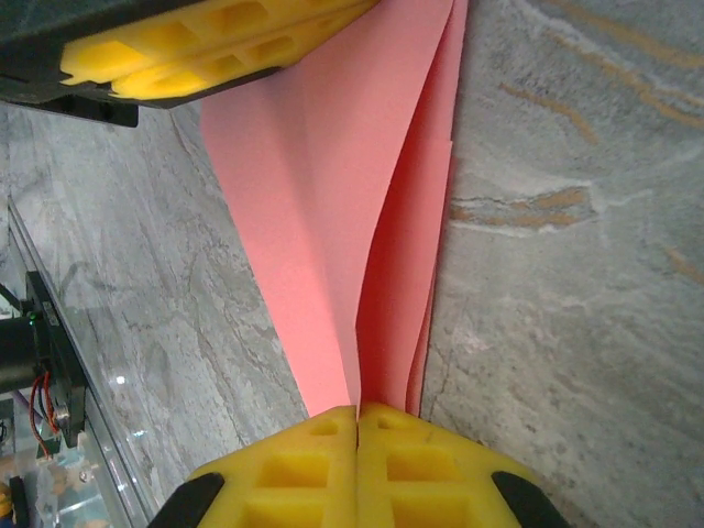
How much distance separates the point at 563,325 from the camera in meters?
0.066

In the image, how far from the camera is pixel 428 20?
76mm

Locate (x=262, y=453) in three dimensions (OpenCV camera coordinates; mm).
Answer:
(-15, 31, 71)

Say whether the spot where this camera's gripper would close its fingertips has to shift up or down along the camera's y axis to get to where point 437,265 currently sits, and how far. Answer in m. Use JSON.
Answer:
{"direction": "up", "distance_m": 0.035}

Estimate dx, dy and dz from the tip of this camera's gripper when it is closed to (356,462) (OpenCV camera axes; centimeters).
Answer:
(-0.1, -0.4, -2.6)

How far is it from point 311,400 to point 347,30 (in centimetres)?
8.8

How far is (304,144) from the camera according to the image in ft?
0.344

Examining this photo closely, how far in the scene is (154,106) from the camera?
4.27 inches

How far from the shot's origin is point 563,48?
6.3 centimetres

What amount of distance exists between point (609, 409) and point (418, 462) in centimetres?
3.1

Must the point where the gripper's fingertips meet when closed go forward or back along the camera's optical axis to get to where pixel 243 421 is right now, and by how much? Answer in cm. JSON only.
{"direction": "forward", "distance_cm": 4.9}

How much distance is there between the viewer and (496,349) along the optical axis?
74 mm

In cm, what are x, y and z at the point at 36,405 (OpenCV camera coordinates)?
(-27.8, 12.4, 37.3)

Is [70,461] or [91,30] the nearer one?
[91,30]

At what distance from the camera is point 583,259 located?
63mm

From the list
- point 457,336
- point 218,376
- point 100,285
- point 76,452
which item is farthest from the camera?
point 76,452

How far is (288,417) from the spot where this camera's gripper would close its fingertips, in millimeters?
36

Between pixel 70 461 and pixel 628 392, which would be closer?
pixel 628 392

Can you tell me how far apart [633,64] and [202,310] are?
145 mm

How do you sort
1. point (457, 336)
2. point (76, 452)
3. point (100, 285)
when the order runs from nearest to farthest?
point (457, 336) → point (100, 285) → point (76, 452)

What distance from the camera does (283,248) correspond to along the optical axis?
0.384 ft

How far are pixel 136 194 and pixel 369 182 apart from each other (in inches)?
6.11

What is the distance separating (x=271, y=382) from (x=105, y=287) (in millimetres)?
180

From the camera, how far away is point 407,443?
73mm

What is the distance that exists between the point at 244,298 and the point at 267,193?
0.036 metres

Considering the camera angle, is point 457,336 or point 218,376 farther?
point 218,376

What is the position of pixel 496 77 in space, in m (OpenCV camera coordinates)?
(0.024, -0.031, 0.071)
